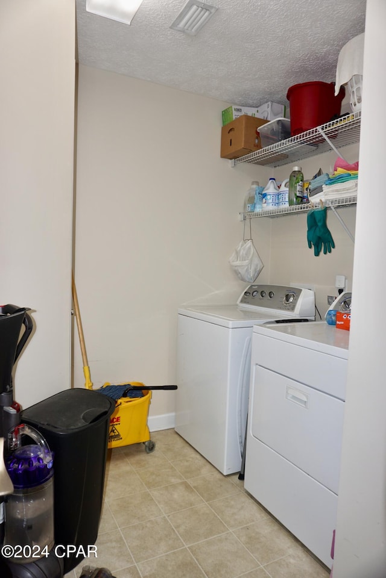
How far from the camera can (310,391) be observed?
1533 mm

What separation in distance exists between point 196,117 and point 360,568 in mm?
2615

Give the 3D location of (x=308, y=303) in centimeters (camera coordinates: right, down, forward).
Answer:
(72, 9, 233)

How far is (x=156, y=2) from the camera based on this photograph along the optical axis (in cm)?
169

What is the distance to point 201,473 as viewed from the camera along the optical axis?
6.95ft

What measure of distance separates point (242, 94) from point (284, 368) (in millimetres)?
1940

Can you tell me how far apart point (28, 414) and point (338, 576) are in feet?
3.88

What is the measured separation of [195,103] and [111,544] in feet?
8.67

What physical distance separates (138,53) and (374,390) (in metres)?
2.13

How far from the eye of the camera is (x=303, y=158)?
2.62 meters

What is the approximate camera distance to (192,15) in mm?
1769

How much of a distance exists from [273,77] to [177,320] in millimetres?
1692

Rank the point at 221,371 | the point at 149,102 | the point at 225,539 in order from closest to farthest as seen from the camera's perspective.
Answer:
1. the point at 225,539
2. the point at 221,371
3. the point at 149,102

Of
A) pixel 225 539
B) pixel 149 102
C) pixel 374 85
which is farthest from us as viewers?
pixel 149 102

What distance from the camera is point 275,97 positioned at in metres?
2.57

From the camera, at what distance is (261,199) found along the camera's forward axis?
266 cm

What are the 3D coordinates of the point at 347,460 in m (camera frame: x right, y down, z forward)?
(0.47, 0.53, 1.14)

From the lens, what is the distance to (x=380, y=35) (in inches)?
40.7

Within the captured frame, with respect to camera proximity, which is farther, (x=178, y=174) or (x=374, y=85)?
(x=178, y=174)

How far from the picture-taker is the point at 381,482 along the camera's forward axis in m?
1.02

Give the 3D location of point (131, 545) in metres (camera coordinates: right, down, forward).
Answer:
(-0.26, 1.07, 1.55)

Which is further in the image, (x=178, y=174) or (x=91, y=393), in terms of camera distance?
(x=178, y=174)
